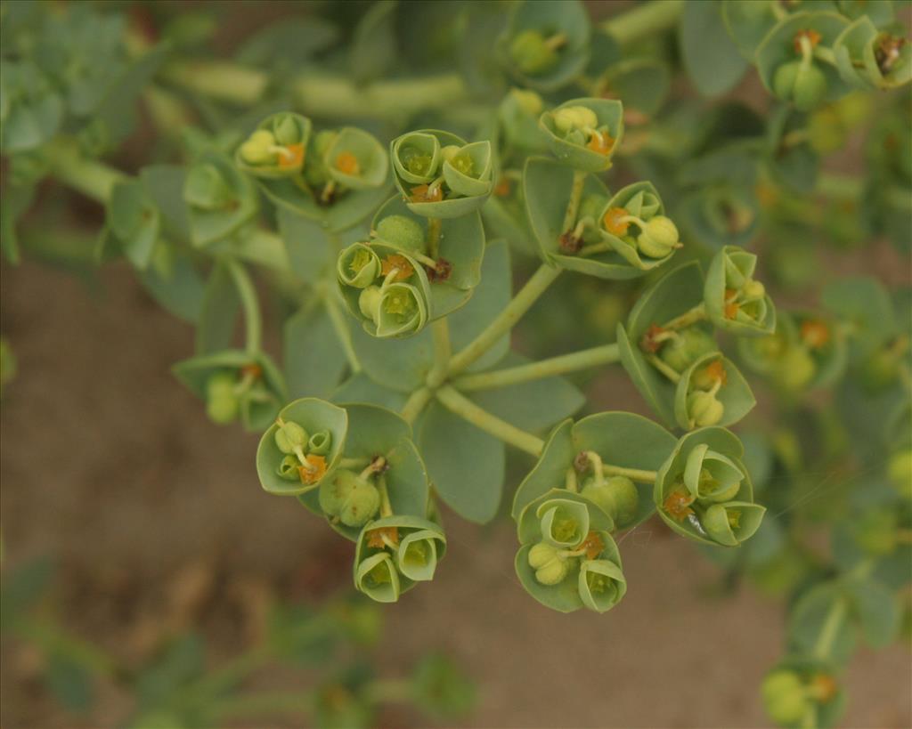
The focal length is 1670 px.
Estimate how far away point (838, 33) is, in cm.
18.0
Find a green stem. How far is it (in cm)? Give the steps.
Pixel: (539, 368)
Edges: (455, 386), (619, 353)
Span in pixels = √((619 − 455)² + (386 − 353)²) = 167 px
True span ≈ 1.6 cm
Distance = focal length × true span ÷ span in pixels = 1670 × 1.6 ÷ 167 = 16.0 cm
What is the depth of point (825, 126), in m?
0.223
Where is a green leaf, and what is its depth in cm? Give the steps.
Pixel: (462, 464)
Edges: (430, 404), (492, 518)
Span in pixels = √((492 − 430)² + (518 − 404)²) = 130 px
True span ≈ 1.3 cm
Distance = focal length × true span ÷ span in pixels = 1670 × 1.3 ÷ 130 = 16.7 cm
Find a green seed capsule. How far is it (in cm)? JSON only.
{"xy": [614, 498], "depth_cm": 15.4}
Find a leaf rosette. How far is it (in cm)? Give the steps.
Pixel: (708, 490)
Edges: (689, 433), (727, 546)
Span in pixels = √((727 − 689)² + (546 − 433)²) = 119 px
True span ≈ 1.1 cm
Distance = focal length × true span ÷ span in pixels = 1670 × 1.1 ÷ 119 = 15.4 cm
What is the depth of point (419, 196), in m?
0.148
